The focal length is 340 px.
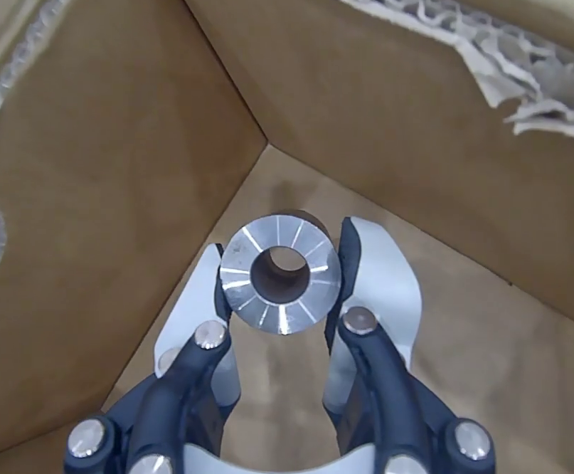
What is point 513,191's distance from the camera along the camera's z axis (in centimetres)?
9.9

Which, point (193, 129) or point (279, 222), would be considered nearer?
point (279, 222)

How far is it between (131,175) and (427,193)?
123 mm

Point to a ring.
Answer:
(306, 297)

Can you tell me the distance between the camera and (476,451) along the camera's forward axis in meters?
0.064

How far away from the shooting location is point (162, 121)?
138mm

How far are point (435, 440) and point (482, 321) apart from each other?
0.142 metres

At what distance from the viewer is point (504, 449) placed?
17.9 centimetres

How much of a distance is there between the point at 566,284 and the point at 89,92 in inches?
7.70

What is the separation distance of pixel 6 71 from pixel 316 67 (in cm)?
8.5

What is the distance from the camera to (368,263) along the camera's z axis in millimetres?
100

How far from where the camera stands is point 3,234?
110mm

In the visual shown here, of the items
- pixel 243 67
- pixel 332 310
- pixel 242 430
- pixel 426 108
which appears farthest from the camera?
pixel 242 430

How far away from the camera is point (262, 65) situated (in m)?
0.122

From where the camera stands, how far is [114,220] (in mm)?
147

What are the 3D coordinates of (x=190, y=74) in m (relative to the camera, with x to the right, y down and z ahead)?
(-0.039, -0.064, 0.135)

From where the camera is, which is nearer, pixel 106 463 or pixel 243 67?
pixel 106 463

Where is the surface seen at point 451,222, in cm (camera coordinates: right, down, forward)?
(7.6, -0.5, 15.7)

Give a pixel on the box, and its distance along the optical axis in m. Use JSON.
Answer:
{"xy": [62, 139], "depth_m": 0.109}
